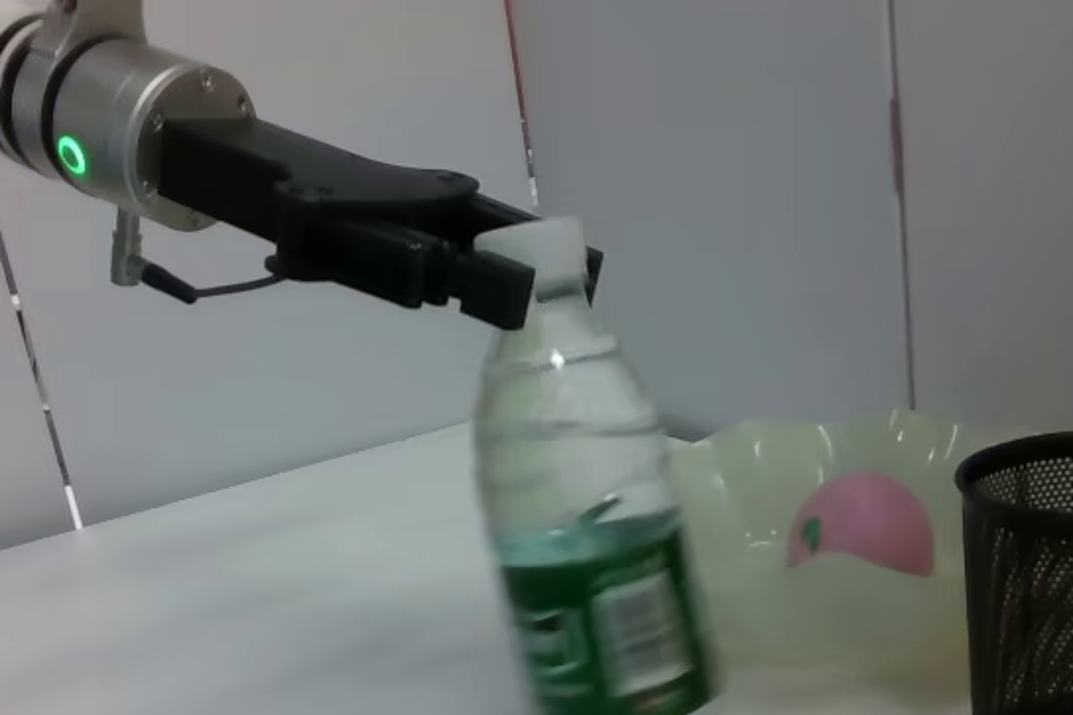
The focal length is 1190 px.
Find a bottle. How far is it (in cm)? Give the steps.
Pixel: (583, 526)
Edge pixels: (496, 552), (677, 513)
Span in pixels = sqrt((677 - 496)^2 + (552 - 513)^2) = 185 px
True span ≈ 5.5 cm
Depth = focal length * true span / span in pixels = 1190 * 5.5 / 185 = 35.4 cm
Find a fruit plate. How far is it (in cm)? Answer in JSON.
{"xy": [837, 615], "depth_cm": 45.8}
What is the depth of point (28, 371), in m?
0.84
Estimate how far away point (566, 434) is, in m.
0.34
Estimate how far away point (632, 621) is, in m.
0.34
